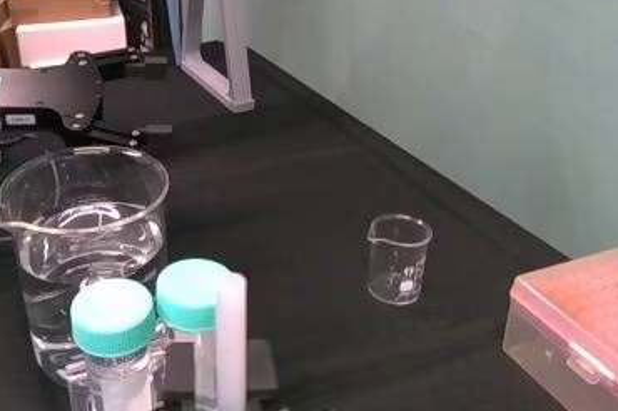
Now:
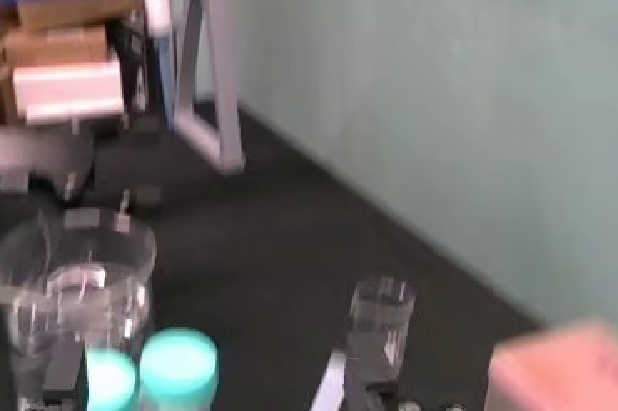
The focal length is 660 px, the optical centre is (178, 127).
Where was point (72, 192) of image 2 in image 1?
[80, 130]
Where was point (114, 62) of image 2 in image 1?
[118, 11]
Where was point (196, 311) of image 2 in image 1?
[211, 245]
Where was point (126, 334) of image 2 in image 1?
[140, 264]
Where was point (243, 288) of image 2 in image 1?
[255, 225]
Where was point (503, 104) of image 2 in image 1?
[519, 41]
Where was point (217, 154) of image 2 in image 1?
[227, 91]
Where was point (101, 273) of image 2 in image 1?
[113, 205]
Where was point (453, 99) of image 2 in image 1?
[467, 38]
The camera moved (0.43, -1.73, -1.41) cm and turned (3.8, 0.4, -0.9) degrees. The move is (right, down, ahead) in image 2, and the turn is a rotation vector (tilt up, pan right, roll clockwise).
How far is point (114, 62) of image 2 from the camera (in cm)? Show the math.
Match in image 1: (118, 11)
Lens distortion: small
Without the rotation = (118, 11) rotated by (-3.8, -0.4, 0.9) degrees = (115, 55)
Disparity in y = 55 − 62 = -7 px, too small to triangulate
Estimated depth ≈ 193.8 cm
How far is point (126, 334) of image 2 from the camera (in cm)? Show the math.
Match in image 1: (140, 264)
Lens distortion: small
Without the rotation = (140, 264) rotated by (-3.8, -0.4, 0.9) degrees = (132, 310)
Disparity in y = 310 − 334 = -24 px
Pixels from centre = 310 − 127 = 183 px
Depth = (focal length × move down − pixels from centre × move ahead) / disparity = (660 × (-1.73) − 183 × (-1.41)) / (-24) = (-1141.8 − (-258.03)) / (-24) = -883.77 / (-24) = 36.8 cm
